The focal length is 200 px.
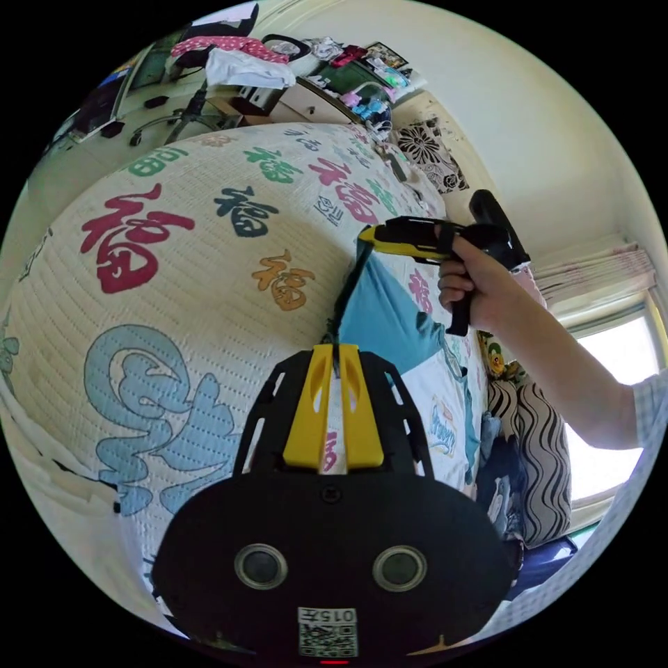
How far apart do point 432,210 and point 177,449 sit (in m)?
1.500

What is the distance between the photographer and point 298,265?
23.2 cm

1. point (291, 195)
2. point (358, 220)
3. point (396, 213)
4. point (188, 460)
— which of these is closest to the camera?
point (188, 460)

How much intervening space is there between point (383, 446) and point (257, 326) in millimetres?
163

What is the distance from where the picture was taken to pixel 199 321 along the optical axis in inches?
5.86

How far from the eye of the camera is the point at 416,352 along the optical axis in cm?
38.5

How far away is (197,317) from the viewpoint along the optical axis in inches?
5.86

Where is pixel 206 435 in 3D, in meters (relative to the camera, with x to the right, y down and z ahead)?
(-0.111, 0.081, 0.131)

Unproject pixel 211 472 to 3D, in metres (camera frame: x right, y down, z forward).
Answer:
(-0.108, 0.114, 0.123)

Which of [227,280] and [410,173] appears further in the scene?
[410,173]

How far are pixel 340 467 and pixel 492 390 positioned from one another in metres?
1.366

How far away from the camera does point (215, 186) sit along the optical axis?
0.174 m

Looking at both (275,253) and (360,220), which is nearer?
(275,253)

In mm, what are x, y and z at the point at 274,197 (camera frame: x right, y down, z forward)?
(-93, -208, 233)

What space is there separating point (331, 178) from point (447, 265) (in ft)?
1.179

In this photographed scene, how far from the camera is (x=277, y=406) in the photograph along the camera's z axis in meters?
0.078

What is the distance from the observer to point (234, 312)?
17.3 centimetres

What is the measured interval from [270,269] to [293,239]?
67mm

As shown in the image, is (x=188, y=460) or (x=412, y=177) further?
(x=412, y=177)

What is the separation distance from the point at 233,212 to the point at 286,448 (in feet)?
0.833

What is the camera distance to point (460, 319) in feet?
0.679

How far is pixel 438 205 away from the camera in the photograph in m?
1.034

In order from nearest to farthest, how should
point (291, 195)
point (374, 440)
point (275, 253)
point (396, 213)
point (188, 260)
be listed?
1. point (374, 440)
2. point (188, 260)
3. point (275, 253)
4. point (291, 195)
5. point (396, 213)
